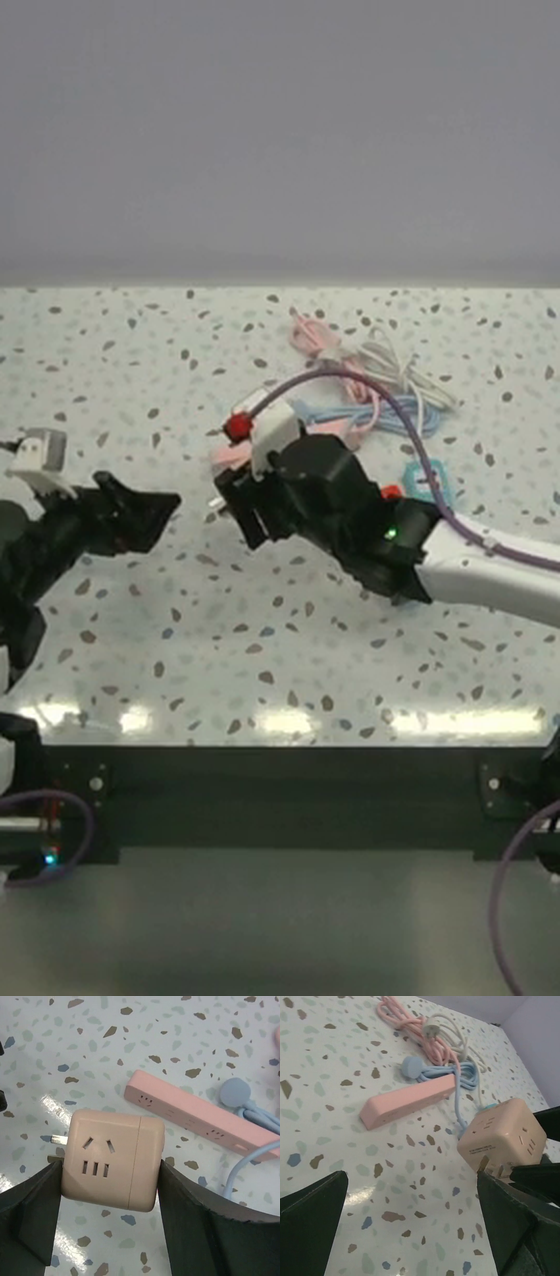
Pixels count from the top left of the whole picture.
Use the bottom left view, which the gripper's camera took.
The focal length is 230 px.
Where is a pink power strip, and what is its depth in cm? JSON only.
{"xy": [201, 1121], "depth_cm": 27.7}
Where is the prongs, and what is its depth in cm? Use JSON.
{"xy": [55, 1139], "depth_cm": 30.0}
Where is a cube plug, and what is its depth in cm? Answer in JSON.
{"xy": [110, 1156], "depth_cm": 13.1}
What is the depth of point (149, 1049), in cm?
33.8
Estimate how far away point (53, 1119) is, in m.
0.308
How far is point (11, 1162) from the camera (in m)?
0.293
